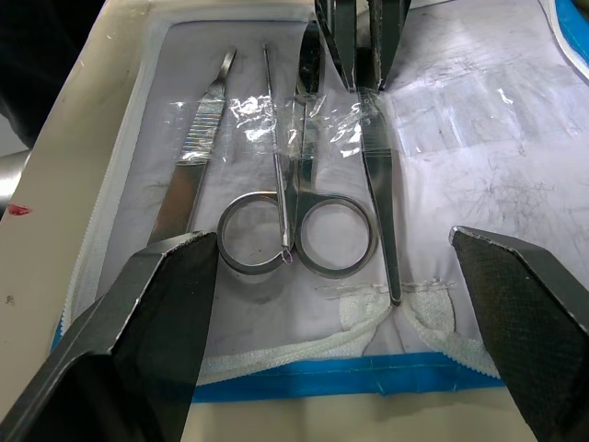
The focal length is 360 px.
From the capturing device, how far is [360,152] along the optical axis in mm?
121

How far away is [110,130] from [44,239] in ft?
0.166

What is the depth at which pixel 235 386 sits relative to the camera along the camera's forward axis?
88 millimetres

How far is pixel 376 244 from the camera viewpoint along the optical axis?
0.349 ft

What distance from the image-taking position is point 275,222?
0.370ft

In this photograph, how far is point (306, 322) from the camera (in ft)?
0.315

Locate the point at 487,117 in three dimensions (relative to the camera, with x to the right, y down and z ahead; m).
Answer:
(0.068, -0.035, 0.125)

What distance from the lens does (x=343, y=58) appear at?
0.131 meters

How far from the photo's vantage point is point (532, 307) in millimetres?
66

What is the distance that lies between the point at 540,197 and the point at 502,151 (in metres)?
0.020

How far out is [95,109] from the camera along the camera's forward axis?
15.3 cm

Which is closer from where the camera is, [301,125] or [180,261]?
[180,261]

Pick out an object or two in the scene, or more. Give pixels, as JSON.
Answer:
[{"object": "ring-handled scissors", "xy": [296, 236]}]

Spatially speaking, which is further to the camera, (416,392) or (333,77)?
(333,77)

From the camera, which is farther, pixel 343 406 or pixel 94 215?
pixel 94 215

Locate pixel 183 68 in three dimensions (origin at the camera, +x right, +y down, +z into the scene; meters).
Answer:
(-0.047, -0.063, 0.150)

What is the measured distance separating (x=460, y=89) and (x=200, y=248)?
0.110 metres

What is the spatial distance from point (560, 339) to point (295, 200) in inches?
2.88
